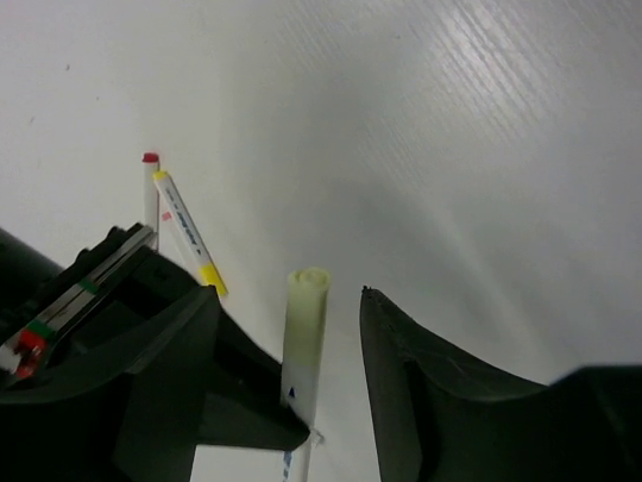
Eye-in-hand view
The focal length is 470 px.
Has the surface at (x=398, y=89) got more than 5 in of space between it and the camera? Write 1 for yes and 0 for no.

1

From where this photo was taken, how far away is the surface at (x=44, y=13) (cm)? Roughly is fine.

43 cm

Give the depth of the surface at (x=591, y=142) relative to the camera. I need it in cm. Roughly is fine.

24 cm

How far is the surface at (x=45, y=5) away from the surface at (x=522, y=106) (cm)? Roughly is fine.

43 cm

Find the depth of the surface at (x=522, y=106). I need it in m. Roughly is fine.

0.25 m

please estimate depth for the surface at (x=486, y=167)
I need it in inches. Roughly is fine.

11 in

